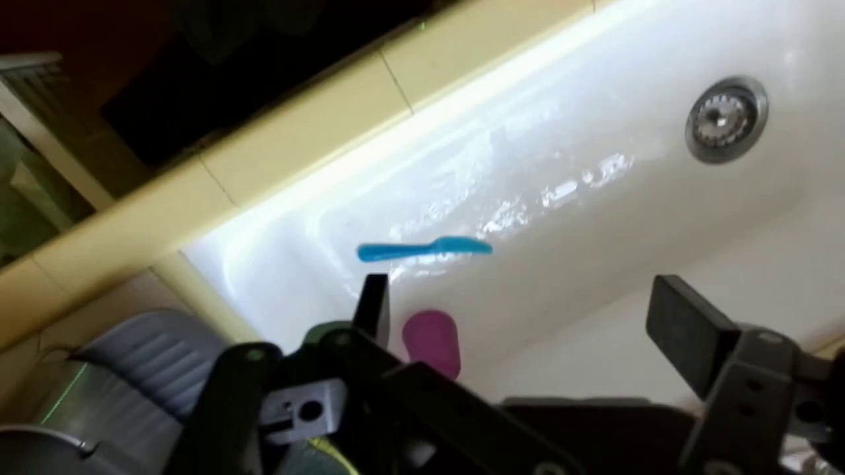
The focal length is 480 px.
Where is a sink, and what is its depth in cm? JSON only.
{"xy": [595, 276], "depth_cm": 67.7}
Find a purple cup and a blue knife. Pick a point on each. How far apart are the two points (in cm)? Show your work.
Purple cup: pixel (432, 339), depth ≈ 61.4 cm
Blue knife: pixel (426, 249), depth ≈ 62.1 cm
Offset in the image plane ≈ 11.4 cm
Depth offset = 62.1 - 61.4 = 0.7 cm
Straight-line distance = sqrt(offset in the image plane^2 + depth offset^2) = sqrt(11.4^2 + 0.7^2) = 11.4 cm
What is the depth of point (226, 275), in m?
0.436
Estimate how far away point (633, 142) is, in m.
0.604
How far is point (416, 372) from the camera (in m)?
0.095
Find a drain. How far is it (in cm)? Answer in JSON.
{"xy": [727, 121], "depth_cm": 61.6}
